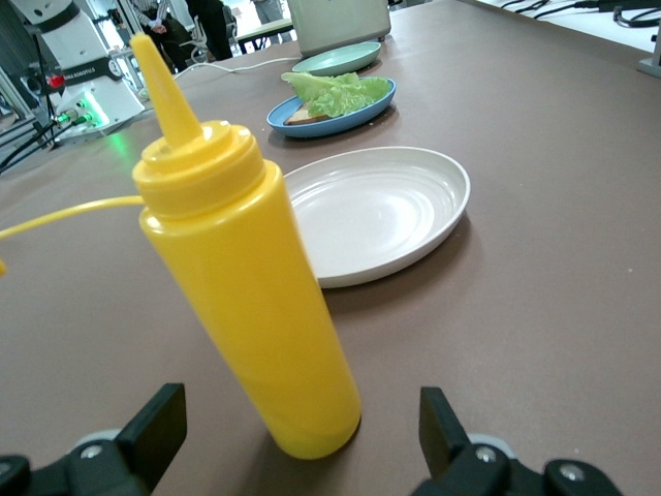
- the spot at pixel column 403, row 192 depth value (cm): 36
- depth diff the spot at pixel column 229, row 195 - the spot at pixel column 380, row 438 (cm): -7
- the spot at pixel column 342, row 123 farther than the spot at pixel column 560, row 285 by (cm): 28
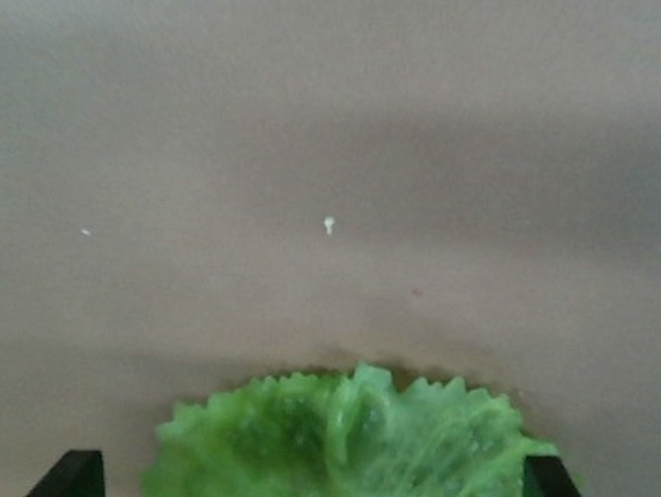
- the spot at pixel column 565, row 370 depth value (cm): 18
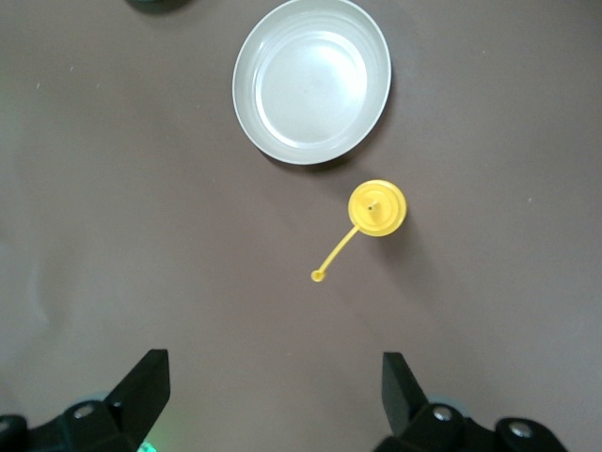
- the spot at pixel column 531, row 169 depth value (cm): 39
